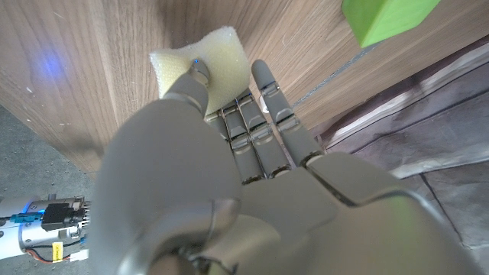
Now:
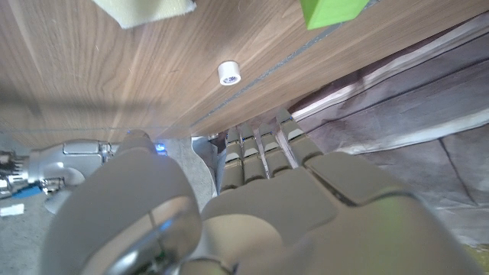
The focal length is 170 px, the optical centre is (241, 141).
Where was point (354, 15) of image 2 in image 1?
[416, 23]
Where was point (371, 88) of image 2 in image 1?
[435, 93]
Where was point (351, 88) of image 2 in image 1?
[406, 96]
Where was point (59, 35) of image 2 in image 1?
[135, 92]
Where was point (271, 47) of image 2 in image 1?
[313, 70]
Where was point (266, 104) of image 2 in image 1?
[305, 124]
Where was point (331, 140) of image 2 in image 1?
[390, 157]
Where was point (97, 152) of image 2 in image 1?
hidden
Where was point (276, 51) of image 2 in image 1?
[318, 72]
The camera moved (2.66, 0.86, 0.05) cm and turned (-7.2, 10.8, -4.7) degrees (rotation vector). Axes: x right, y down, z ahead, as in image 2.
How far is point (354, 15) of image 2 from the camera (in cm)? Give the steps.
Match in image 1: (416, 23)
Lens distortion: small, but non-square pixels can throw off triangulation
Depth ≈ 18.2 cm
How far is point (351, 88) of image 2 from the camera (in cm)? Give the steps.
Match in image 1: (406, 96)
Lens distortion: small
With the camera's turn undone = (406, 96) rotated by (7.2, -10.8, 4.7) degrees = (360, 92)
Shift in x = 360 - 351 = 9 px, too small to triangulate
Depth ≈ 51.0 cm
